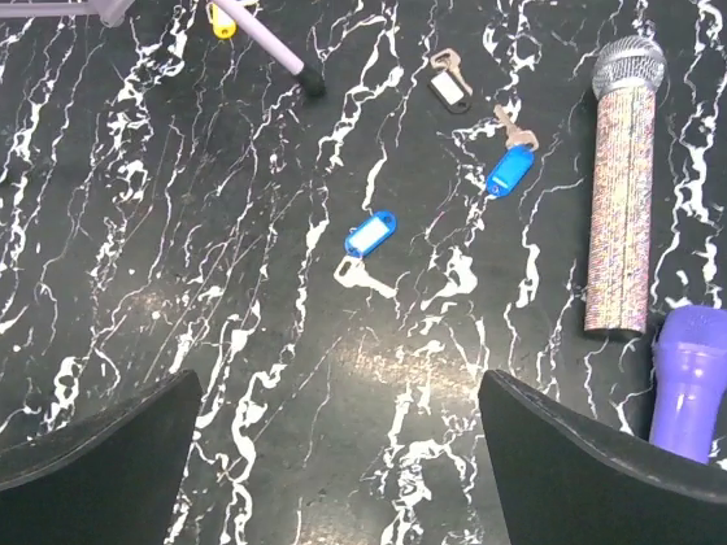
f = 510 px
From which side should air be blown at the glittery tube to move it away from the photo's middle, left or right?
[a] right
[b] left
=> [b] left
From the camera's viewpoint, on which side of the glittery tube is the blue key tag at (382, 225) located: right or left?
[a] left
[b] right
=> [a] left
